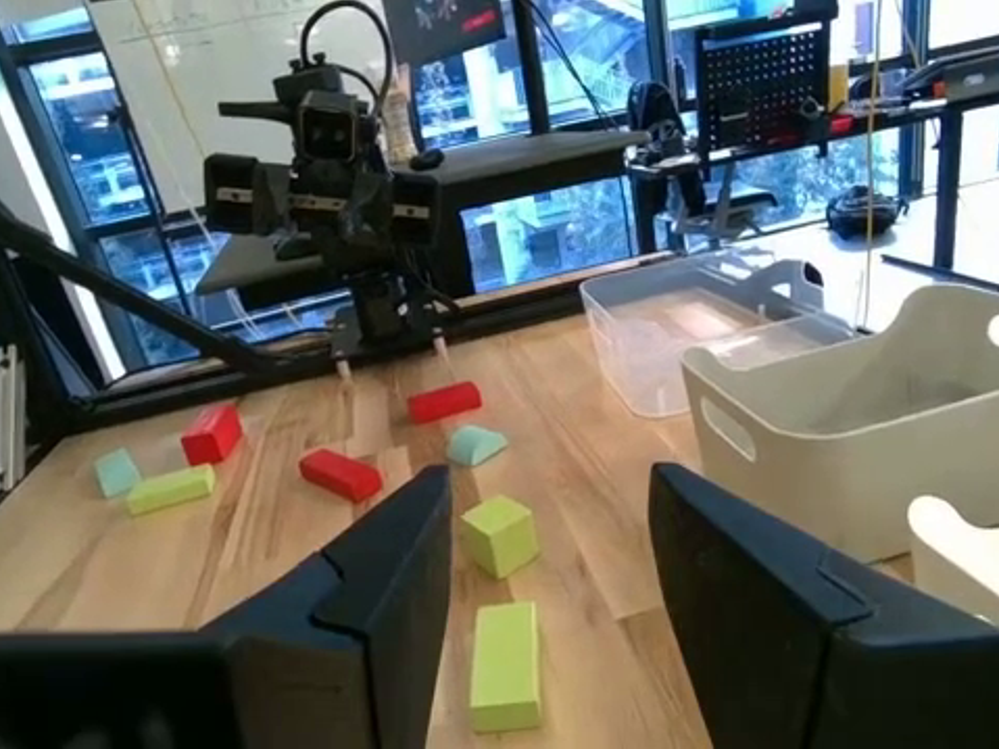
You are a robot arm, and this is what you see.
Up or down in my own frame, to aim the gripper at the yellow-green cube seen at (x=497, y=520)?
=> down
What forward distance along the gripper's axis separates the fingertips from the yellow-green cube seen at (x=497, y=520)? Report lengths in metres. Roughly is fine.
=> about 0.23 m
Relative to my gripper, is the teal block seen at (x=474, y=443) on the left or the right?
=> left
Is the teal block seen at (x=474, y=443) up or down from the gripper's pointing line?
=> down
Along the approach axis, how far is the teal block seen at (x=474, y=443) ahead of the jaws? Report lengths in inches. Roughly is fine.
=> about 14 in
